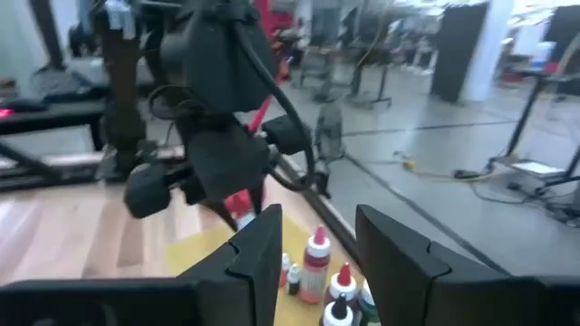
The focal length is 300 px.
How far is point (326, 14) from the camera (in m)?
4.618
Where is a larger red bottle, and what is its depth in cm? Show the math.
Position in the image: (317, 253)
Endpoints: (303, 262), (327, 266)
Span in pixels = sqrt((327 - 303)**2 + (266 - 262)**2) = 24 px
True span ~ 3.0 cm
Distance = focal length * true span / span in pixels = 300 * 3.0 / 24 = 37.5 cm
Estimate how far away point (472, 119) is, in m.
4.431
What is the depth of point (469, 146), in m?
3.492
